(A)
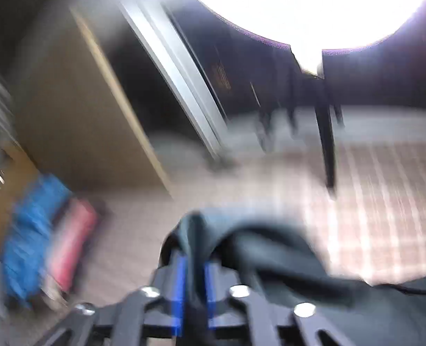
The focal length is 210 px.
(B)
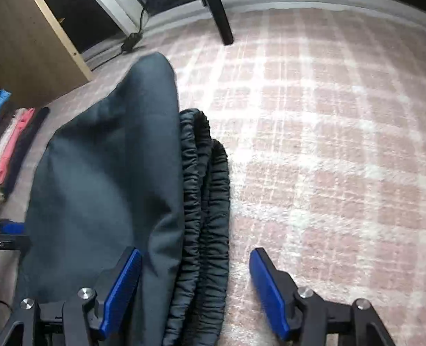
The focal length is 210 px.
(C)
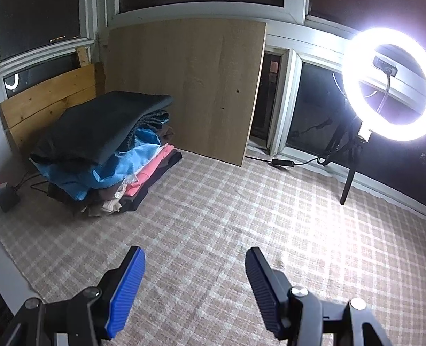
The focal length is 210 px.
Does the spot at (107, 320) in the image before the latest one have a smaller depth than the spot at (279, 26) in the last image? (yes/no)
yes
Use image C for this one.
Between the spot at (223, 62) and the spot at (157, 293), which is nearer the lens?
the spot at (157, 293)
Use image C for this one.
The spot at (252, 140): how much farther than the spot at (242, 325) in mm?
roughly 469 millimeters
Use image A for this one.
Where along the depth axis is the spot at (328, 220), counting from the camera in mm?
roughly 283 millimeters
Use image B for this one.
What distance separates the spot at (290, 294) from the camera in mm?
roughly 72 millimeters
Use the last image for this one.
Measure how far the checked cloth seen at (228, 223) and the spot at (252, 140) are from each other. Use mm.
roughly 383 millimeters
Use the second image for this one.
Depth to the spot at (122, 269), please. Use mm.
roughly 85 millimeters
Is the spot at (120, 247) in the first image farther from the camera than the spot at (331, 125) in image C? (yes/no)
no
